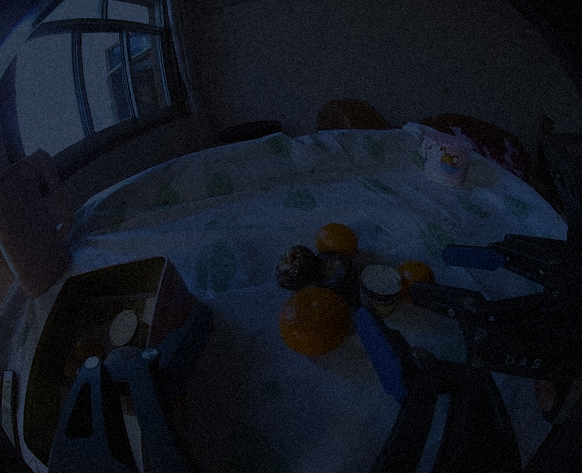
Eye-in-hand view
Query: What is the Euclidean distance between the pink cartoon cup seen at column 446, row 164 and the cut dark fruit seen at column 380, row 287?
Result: 318 millimetres
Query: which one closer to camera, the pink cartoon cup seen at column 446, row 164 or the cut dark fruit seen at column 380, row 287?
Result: The cut dark fruit
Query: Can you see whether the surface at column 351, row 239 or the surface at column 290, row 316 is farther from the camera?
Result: The surface at column 351, row 239
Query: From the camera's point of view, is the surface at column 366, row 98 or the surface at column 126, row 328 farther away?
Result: The surface at column 366, row 98
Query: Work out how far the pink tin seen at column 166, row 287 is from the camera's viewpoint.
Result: 142 millimetres
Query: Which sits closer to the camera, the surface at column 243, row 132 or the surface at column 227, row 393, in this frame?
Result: The surface at column 227, row 393
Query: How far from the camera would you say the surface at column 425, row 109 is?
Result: 1811 millimetres
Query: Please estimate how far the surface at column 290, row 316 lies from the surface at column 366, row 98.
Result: 2555 millimetres
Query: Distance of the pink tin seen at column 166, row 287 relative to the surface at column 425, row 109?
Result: 2908 millimetres
